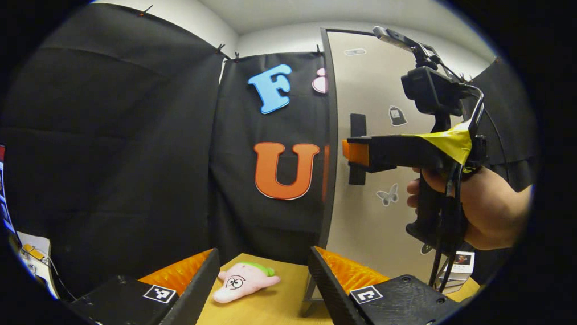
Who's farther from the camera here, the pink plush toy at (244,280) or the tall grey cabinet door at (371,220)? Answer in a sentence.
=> My answer is the pink plush toy.
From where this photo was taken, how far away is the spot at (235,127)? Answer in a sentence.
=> It's 866 mm away.
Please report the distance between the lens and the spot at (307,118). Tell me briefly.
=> Maybe 825 mm.
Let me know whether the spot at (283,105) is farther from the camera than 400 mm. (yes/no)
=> yes
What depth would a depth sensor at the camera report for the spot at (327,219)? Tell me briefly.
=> Approximately 310 mm.
